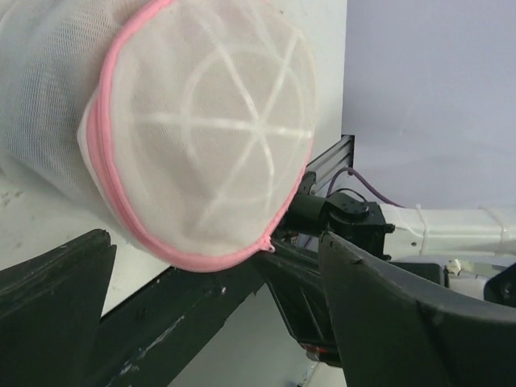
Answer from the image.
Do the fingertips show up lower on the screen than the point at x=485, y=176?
Yes
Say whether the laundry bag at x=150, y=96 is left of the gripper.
Yes
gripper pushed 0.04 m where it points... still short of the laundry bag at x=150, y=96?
Yes
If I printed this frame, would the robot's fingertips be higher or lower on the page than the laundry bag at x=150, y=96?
Lower
